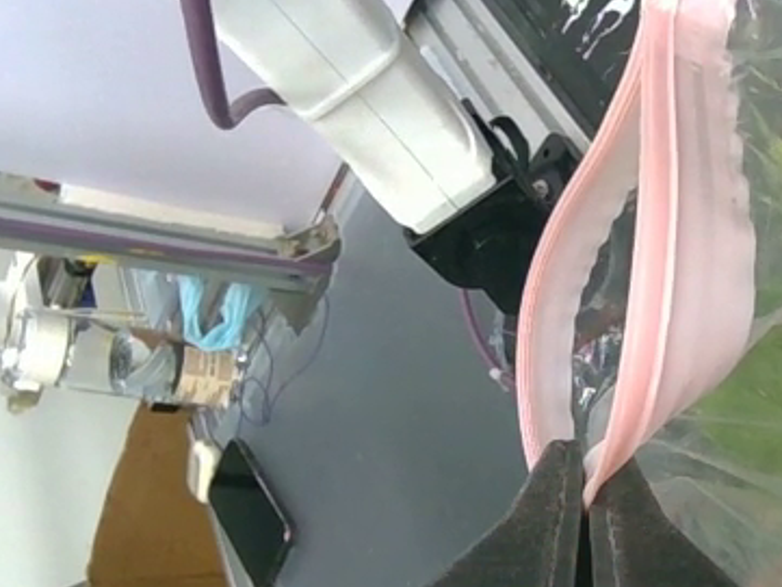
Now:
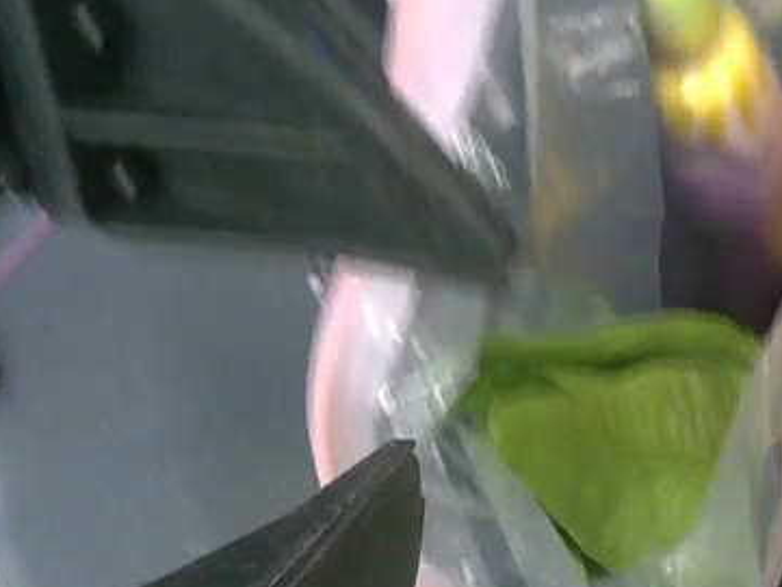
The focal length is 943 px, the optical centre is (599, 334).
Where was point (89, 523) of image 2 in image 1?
out of view
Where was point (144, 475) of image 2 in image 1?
[405, 579]
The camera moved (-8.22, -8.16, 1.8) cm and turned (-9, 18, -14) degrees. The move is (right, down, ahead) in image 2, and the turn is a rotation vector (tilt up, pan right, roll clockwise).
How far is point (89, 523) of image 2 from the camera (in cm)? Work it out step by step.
In image 1: out of view, so can't triangulate
Depth by eye ≈ 63.1 cm
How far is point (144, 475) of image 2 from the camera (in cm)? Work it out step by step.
In image 1: (405, 579)
Lens distortion: small
Without the rotation = (405, 579) rotated by (9, -18, 14) degrees = (31, 350)
Shift in y = 350 - 475 = -125 px
Pixels from centre = 350 - 334 = 16 px
Depth = (focal length * move down - pixels from centre * move ahead) / shift = (943 * (-8.16) - 16 * 1.8) / (-125) = (-7694.88 - 28.8) / (-125) = -7723.68 / (-125) = 61.8 cm
